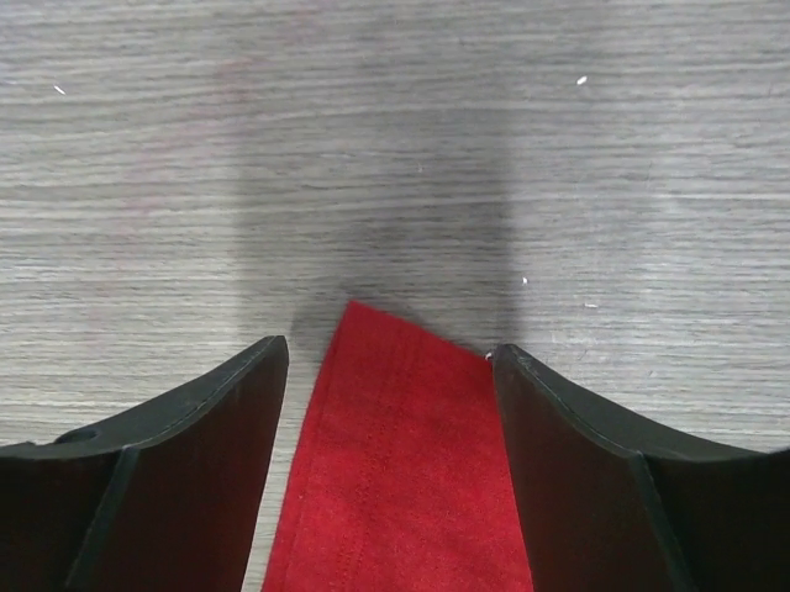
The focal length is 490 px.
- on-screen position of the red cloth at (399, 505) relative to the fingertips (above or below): below
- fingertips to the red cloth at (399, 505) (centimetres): 6
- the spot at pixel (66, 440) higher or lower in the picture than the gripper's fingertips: lower
